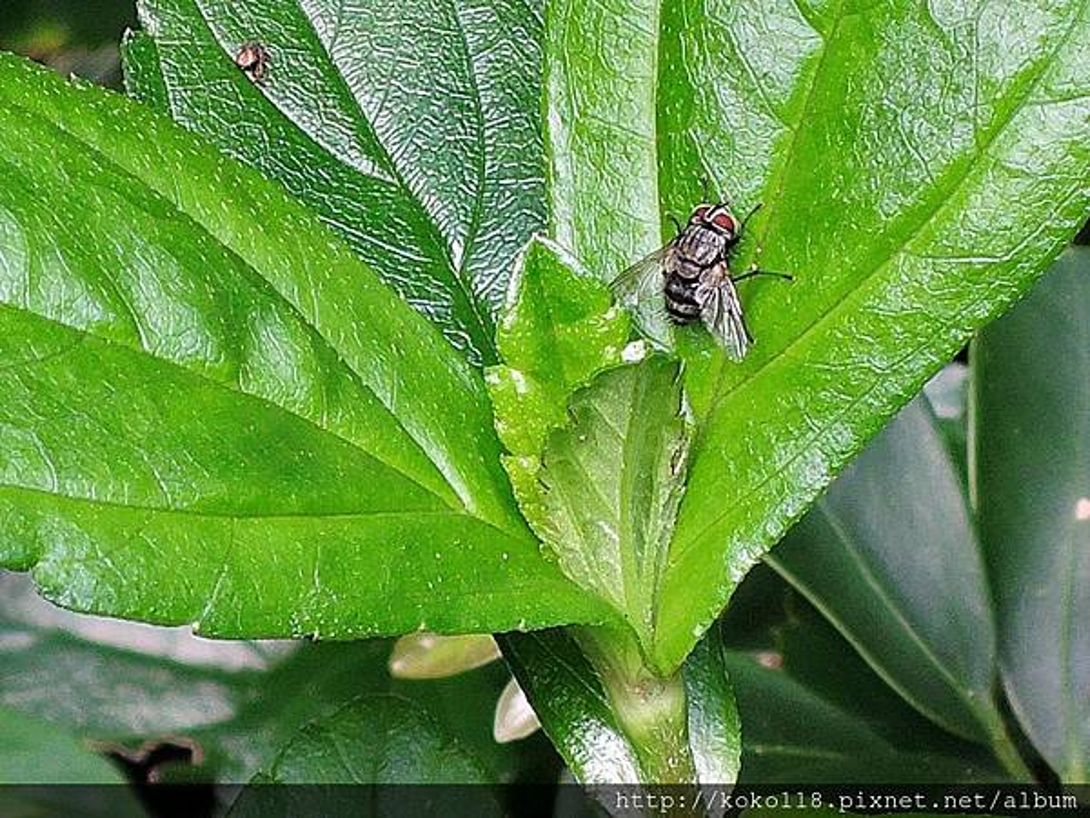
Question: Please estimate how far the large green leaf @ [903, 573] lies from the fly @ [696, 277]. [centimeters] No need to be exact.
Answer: 5

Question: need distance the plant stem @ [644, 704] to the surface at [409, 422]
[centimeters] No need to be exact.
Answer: 2

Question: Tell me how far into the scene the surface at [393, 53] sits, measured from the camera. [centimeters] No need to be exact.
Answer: 14

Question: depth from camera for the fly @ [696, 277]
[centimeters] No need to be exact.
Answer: 13

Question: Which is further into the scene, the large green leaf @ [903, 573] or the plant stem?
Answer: large green leaf

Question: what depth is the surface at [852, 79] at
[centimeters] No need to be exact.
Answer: 12

